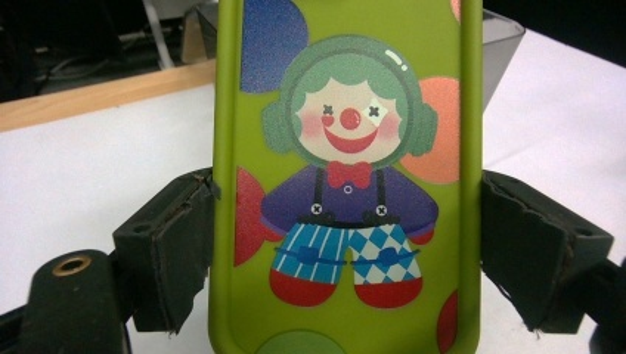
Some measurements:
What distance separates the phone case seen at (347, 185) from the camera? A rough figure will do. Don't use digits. eight centimetres
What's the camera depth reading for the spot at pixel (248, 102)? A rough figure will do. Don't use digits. eight centimetres
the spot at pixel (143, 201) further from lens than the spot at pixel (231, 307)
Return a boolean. true
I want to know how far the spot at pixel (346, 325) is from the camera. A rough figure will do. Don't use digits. eight centimetres
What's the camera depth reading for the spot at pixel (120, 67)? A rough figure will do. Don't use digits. one hundred sixty centimetres
